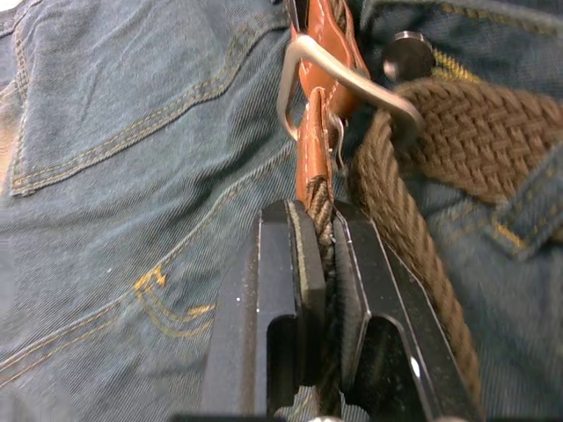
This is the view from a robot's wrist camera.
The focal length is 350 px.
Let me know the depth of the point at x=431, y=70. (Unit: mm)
104

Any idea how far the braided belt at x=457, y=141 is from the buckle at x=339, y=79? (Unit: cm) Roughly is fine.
4

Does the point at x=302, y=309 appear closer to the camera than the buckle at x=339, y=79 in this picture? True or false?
true

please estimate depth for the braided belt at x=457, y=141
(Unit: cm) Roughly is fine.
10

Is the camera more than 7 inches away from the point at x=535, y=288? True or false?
false

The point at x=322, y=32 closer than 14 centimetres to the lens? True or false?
true

